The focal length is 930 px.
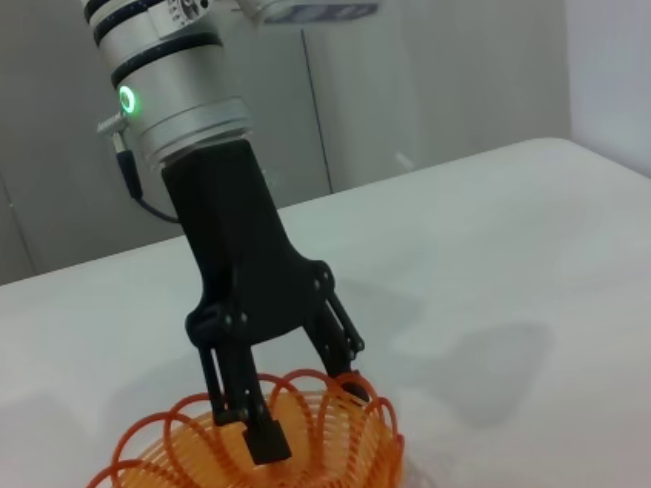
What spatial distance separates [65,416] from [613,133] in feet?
1.651

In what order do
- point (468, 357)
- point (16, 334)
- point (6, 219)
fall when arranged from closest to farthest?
point (468, 357)
point (16, 334)
point (6, 219)

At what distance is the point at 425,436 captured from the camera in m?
0.508

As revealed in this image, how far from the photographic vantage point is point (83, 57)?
169.5 centimetres

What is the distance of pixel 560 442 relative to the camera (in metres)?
0.491

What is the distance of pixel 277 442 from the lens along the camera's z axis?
427 mm

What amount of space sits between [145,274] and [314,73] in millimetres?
1121

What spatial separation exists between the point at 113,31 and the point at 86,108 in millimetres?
1395

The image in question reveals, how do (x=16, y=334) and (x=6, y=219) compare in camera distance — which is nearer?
(x=16, y=334)

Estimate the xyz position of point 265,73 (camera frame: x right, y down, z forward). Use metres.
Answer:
(-0.117, -0.334, 1.815)

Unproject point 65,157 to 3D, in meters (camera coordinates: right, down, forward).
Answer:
(-0.497, -0.165, 1.760)

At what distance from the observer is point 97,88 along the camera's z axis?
67.91 inches

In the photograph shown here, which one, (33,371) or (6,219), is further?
(6,219)

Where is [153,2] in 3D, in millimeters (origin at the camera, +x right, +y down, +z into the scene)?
(-73, -103, 393)

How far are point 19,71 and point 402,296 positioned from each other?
4.065 feet

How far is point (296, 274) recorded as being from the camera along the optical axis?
0.422 meters

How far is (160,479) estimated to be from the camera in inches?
17.28

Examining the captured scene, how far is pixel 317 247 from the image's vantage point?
2.435 feet

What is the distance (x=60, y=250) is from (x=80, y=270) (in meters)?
1.114

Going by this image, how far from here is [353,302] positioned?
25.65 inches

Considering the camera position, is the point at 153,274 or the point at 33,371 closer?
the point at 33,371

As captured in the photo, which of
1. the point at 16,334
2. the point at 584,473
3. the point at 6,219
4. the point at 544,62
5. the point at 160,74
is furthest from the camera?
the point at 6,219

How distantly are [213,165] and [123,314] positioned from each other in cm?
31.0
